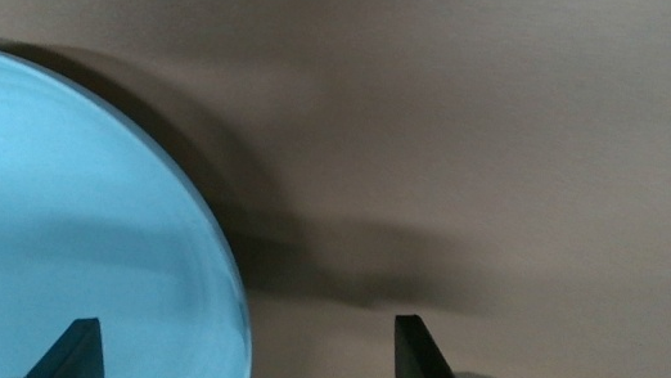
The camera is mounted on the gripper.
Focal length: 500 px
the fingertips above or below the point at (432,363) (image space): above
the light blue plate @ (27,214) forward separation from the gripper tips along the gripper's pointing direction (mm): 35
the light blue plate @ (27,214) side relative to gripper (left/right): left
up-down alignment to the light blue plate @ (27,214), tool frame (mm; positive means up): 28
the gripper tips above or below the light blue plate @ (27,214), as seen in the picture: below
